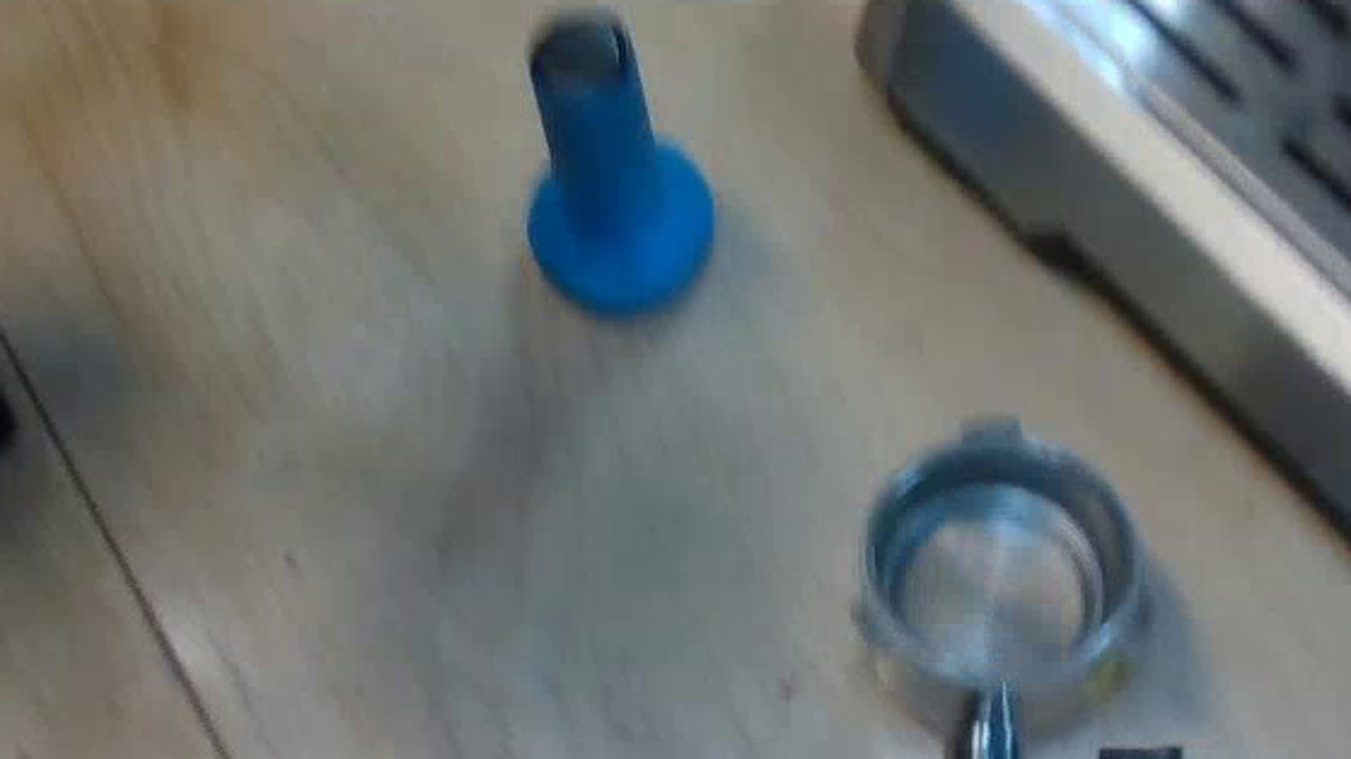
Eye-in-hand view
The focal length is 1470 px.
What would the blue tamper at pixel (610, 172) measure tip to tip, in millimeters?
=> 76 mm
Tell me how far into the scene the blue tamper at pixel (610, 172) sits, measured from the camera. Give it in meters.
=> 0.363 m
